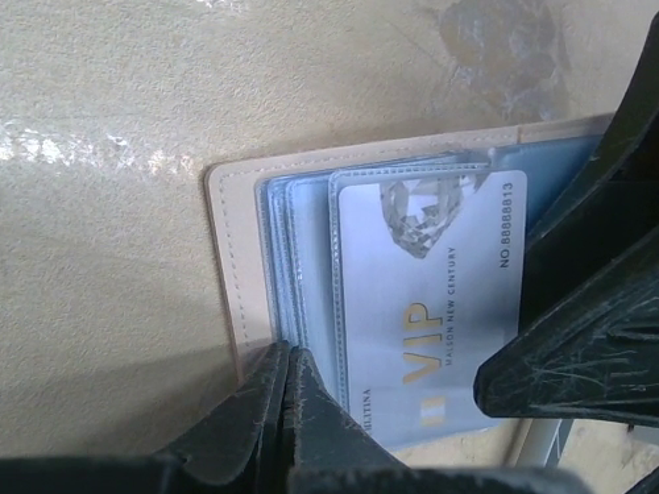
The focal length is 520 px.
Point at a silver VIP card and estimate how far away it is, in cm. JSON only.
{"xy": [430, 243], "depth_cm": 14.3}
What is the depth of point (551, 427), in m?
0.24
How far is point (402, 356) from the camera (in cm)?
15.4
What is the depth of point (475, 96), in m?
0.20
